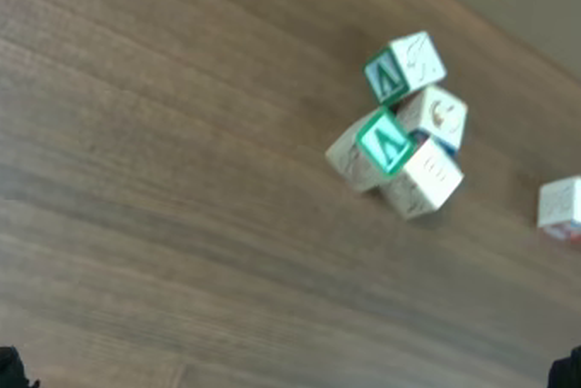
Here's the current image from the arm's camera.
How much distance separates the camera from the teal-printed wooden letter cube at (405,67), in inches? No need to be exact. The teal-printed wooden letter cube at (405,67) sits 12in from the camera.
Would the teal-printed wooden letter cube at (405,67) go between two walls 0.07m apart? yes
